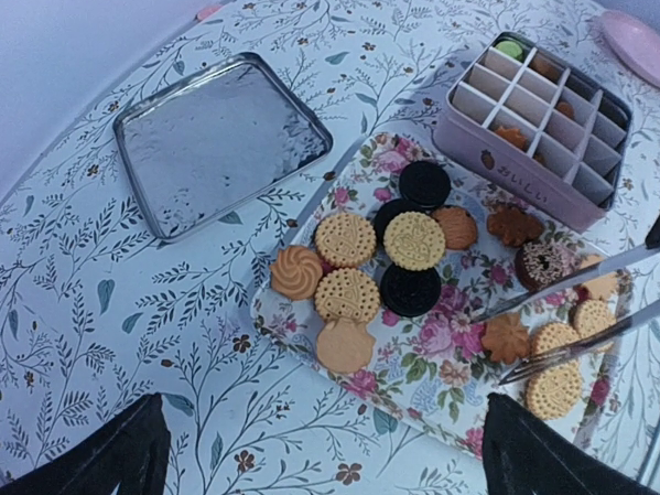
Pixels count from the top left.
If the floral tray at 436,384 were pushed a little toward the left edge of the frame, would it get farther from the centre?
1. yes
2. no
2
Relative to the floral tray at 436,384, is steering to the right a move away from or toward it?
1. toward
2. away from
1
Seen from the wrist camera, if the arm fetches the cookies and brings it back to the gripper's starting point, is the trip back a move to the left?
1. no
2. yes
2
